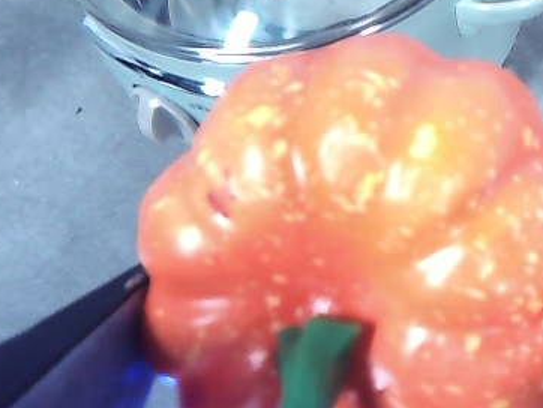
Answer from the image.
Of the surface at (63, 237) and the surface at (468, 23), the surface at (63, 237) is lower.
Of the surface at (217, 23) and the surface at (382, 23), the surface at (217, 23) is lower.
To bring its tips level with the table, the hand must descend 238 mm.
